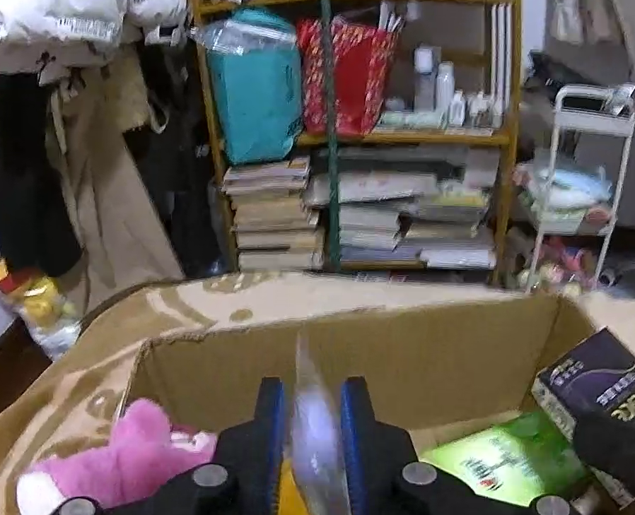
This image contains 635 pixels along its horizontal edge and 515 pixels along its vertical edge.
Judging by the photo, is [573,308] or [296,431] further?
[573,308]

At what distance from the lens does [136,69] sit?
0.858 m

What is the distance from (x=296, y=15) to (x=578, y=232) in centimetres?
76.2

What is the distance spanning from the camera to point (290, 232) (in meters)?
1.041

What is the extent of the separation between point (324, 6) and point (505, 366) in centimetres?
76.5

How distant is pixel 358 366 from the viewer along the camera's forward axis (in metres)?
0.237

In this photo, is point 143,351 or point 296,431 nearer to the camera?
point 296,431

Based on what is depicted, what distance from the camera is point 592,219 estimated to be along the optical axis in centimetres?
78.8

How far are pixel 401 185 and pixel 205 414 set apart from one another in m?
0.852

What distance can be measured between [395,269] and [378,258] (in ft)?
0.233

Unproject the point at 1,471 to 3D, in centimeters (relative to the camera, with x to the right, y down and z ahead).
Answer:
(-27.5, 18.1, 26.9)

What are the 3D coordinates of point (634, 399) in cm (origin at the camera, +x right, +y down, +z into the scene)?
(12.0, 5.2, 12.6)

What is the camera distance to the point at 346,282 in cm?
46.8

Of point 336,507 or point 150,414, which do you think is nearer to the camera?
point 336,507

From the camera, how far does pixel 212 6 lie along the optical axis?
31.09 inches

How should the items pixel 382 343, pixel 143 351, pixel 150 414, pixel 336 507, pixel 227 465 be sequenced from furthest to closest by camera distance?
1. pixel 382 343
2. pixel 143 351
3. pixel 150 414
4. pixel 336 507
5. pixel 227 465

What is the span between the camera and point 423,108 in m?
0.968

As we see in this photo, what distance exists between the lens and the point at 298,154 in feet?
3.203

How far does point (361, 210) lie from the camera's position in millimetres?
1027

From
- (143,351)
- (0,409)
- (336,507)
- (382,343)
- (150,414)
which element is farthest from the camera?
(0,409)

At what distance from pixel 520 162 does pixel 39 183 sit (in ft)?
3.535

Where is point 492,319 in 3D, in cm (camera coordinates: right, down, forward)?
(10.0, 3.5, 23.3)

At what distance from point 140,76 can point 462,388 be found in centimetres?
92.4
